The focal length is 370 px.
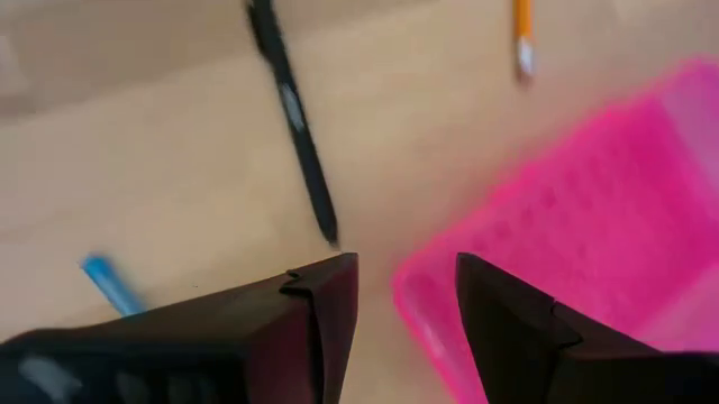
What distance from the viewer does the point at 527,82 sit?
21.1cm

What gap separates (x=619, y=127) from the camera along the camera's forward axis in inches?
8.45

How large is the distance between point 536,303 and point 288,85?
0.157 meters

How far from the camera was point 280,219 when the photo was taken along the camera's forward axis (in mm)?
184

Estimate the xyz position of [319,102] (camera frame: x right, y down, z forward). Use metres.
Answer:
(-0.023, -0.054, 0.190)

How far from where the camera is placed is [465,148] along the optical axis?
0.203 metres

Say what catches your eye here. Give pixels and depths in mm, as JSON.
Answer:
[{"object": "blue pen", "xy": [108, 281], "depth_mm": 169}, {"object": "black pen", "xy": [294, 125], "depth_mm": 186}]

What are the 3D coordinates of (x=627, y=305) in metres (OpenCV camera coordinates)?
(0.154, 0.058, 0.210)

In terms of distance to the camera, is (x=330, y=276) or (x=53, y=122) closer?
(x=330, y=276)

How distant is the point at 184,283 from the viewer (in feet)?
0.575

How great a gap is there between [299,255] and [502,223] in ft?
0.362

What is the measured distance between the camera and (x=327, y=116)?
191 millimetres

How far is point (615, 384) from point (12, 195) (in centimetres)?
22.7

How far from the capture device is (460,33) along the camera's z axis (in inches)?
8.10

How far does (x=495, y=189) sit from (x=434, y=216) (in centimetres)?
3.9

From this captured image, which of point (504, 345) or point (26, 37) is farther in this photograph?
point (26, 37)

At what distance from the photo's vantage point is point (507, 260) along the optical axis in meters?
0.197
